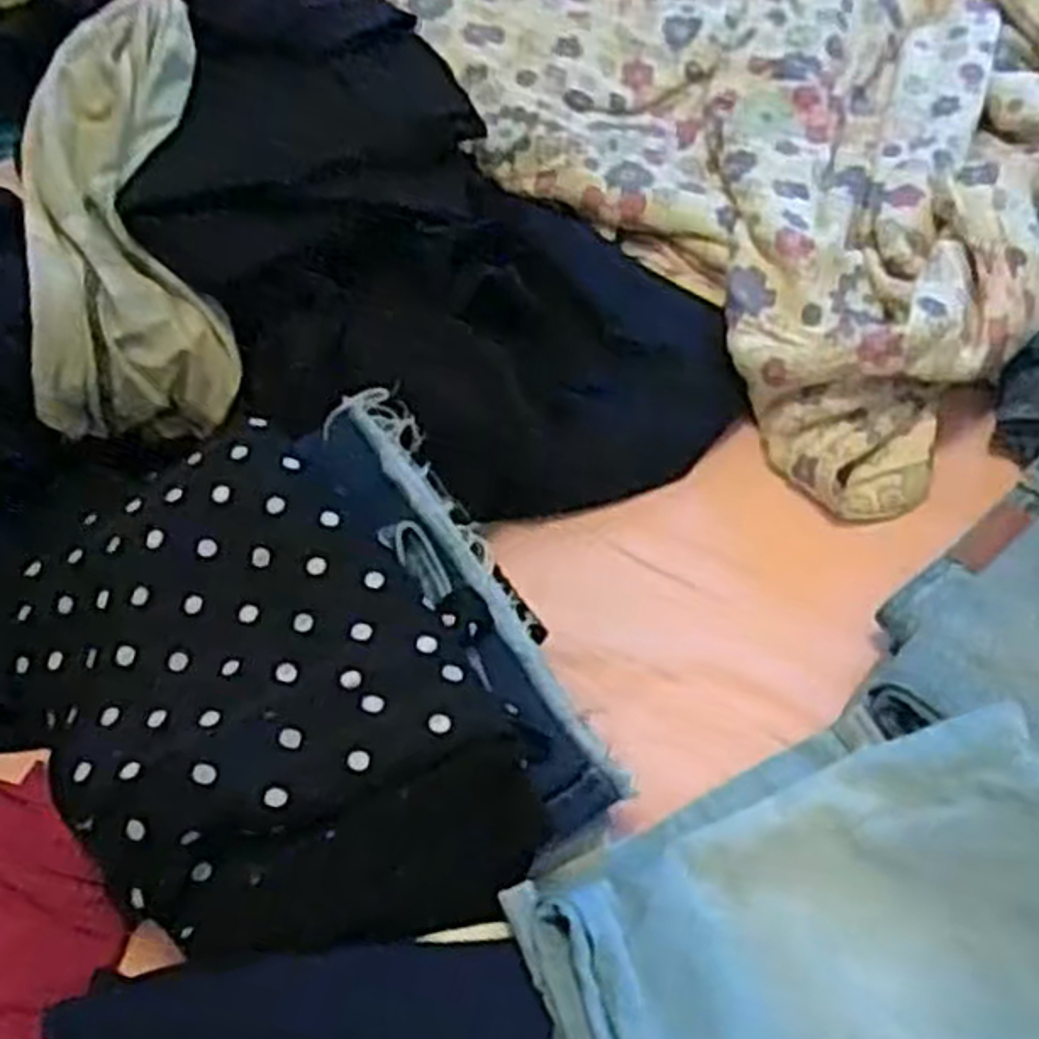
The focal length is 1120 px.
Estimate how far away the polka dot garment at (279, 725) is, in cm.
55.2
